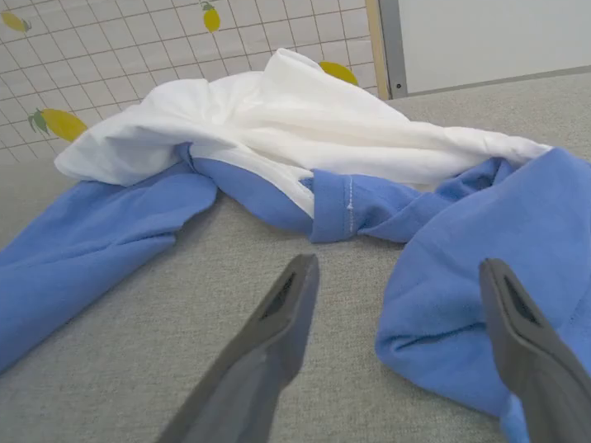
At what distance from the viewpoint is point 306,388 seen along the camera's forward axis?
14.8 centimetres

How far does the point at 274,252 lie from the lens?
21.1 centimetres

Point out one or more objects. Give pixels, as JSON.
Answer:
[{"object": "twisted blue band", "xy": [343, 206]}]

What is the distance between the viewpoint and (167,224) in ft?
0.759

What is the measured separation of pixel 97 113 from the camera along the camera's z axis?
949 millimetres

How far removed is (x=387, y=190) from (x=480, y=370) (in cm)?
9.8

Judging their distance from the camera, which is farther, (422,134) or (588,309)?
(422,134)

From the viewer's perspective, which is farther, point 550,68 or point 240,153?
point 550,68

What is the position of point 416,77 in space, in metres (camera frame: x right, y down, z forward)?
(0.302, -0.364, 0.987)

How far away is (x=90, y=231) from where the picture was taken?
0.831 feet

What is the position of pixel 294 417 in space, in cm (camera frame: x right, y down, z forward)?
(0.0, 6.8, 14.1)

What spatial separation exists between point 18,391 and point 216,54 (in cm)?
76.3

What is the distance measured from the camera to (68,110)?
95.5 cm

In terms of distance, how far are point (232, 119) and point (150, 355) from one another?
0.536 ft

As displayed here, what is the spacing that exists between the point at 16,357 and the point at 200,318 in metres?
0.081

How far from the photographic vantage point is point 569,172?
12.6cm

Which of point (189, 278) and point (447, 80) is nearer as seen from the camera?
point (189, 278)

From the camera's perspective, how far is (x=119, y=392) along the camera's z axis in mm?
171
